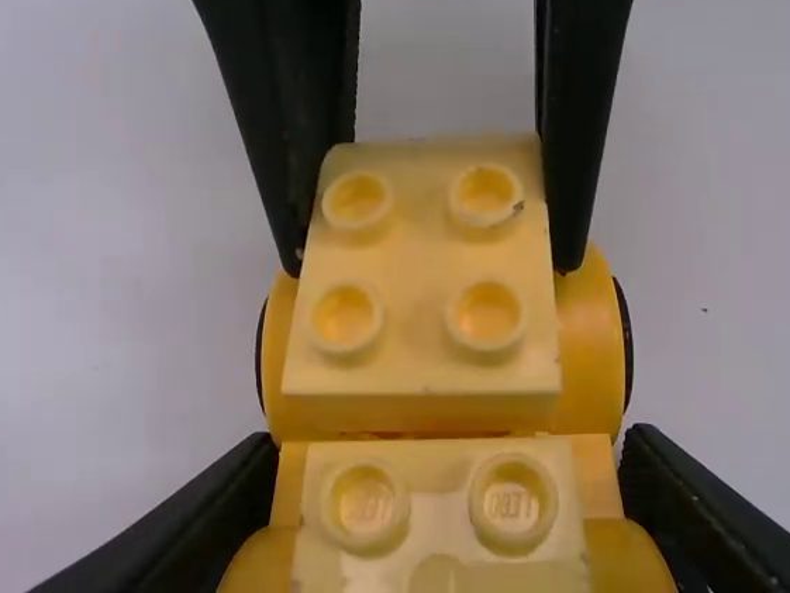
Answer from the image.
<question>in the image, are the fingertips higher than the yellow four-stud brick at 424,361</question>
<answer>No.</answer>
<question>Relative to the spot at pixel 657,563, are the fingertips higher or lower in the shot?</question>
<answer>Higher.</answer>
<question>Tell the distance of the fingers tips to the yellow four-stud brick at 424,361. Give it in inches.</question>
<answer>1.4 in.</answer>
